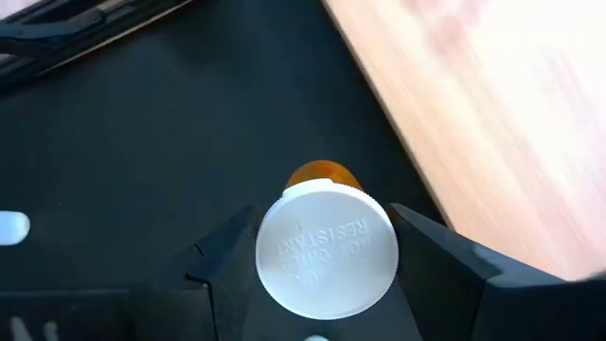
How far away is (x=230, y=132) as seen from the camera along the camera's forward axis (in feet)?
1.02

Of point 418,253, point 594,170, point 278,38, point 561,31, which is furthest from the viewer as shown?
point 278,38

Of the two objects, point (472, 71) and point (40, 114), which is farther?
point (40, 114)

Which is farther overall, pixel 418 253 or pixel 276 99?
pixel 276 99

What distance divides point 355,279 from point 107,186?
1.026ft

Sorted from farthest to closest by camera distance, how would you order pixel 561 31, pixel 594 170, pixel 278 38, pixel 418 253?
pixel 278 38 > pixel 561 31 > pixel 594 170 > pixel 418 253

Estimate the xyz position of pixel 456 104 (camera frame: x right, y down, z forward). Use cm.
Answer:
(12.1, -4.9, 23.7)

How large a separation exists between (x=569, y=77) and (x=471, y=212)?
5.08 inches

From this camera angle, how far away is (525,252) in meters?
0.21

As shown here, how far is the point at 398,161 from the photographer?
0.928 feet

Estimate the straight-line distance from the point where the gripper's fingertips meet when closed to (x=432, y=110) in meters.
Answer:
0.17

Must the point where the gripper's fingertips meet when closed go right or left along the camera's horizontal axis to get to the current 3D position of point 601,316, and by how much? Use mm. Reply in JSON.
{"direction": "right", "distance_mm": 27}

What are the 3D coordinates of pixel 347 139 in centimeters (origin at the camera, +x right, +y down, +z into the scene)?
(4.3, -2.6, 29.4)

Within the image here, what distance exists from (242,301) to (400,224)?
0.05 meters

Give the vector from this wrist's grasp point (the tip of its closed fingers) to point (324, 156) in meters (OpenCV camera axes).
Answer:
(0.011, -0.029, 0.185)

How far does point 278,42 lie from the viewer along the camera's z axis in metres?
0.33

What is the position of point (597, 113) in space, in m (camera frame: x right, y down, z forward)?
(0.216, -0.039, 0.222)

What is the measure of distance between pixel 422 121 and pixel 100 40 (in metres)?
0.36

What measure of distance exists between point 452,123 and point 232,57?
0.23 metres

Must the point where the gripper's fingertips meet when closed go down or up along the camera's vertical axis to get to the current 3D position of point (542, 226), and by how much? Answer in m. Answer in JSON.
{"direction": "down", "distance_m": 0.023}

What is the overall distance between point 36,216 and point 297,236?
1.187 ft

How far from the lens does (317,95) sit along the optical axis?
308 millimetres

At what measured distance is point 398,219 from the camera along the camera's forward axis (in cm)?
9.3

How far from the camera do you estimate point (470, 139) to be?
0.23m

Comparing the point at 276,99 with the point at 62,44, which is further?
the point at 62,44

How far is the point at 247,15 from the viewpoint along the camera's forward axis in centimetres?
33.9

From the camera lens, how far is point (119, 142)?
1.067 feet
